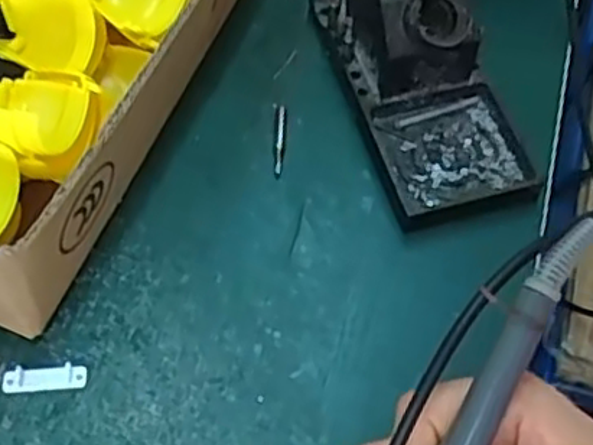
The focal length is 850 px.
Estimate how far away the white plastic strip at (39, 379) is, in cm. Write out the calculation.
Endpoints: (1, 382), (87, 375)
Physical span ≈ 3.9 cm
Span in pixels = √((87 − 1)² + (382 − 375)²) = 86 px
Distance = focal length × physical span / span in pixels = 850 × 3.9 / 86 = 38.5 cm
